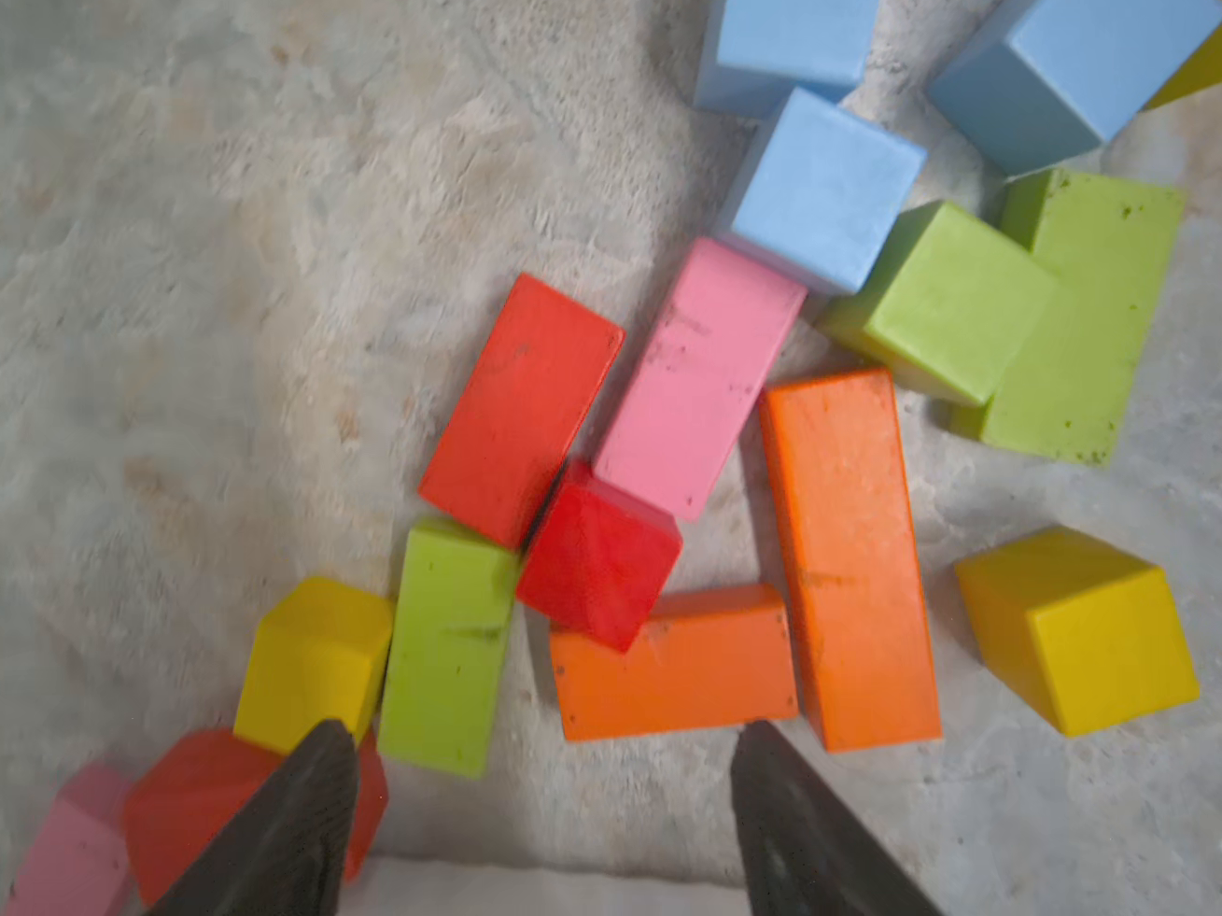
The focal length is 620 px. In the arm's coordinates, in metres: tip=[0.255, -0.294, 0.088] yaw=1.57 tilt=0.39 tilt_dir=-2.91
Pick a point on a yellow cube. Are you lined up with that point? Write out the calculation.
Yellow cube: at (1073, 610)
Spot straight below the gripper: (567, 602)
Error right in the picture: about 0.109 m
Error up in the picture: about 0.002 m
Picture right, in the arm's axes = (cos(yaw), sin(yaw)) = (cos(1.57), sin(1.57)) = (0.001, 1.000)
Picture up, in the arm's axes = (-sin(yaw), cos(yaw)) = (-1.000, 0.001)
Move = error right * picture right + error up * picture up = 0.109 * (0.001, 1.000) + 0.002 * (-1.000, 0.001) = (-0.002, 0.109) m
New position = tip + move = (0.255, -0.294) + (-0.002, 0.109) = (0.253, -0.185) m
Distance to move = sqrt((-0.002)^2 + 0.109^2) = 0.109 m
Lined up (within 0.02 m)? 0.109 >= 0.02, so no
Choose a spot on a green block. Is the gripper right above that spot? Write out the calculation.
Green block: at (456, 586)
Spot straight below the gripper: (567, 602)
Error right in the picture: about -0.029 m
Error up in the picture: about -0.002 m
Picture right, in the arm's axes = (cos(yaw), sin(yaw)) = (cos(1.57), sin(1.57)) = (0.001, 1.000)
Picture up, in the arm's axes = (-sin(yaw), cos(yaw)) = (-1.000, 0.001)
Move = error right * picture right + error up * picture up = -0.029 * (0.001, 1.000) + (-0.002) * (-1.000, 0.001) = (0.002, -0.029) m
New position = tip + move = (0.255, -0.294) + (0.002, -0.029) = (0.257, -0.323) m
Distance to move = sqrt(0.002^2 + (-0.029)^2) = 0.029 m
Lined up (within 0.02 m)? 0.029 >= 0.02, so no
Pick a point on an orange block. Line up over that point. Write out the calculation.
Orange block: at (830, 419)
Spot straight below the gripper: (567, 602)
Error right in the picture: about 0.061 m
Error up in the picture: about 0.038 m
Picture right, in the arm's axes = (cos(yaw), sin(yaw)) = (cos(1.57), sin(1.57)) = (0.001, 1.000)
Picture up, in the arm's axes = (-sin(yaw), cos(yaw)) = (-1.000, 0.001)
Move = error right * picture right + error up * picture up = 0.061 * (0.001, 1.000) + 0.038 * (-1.000, 0.001) = (-0.038, 0.061) m
New position = tip + move = (0.255, -0.294) + (-0.038, 0.061) = (0.217, -0.233) m
Distance to move = sqrt((-0.038)^2 + 0.061^2) = 0.072 m
Lined up before moving (within 0.02 m)? 0.072 >= 0.02, so no
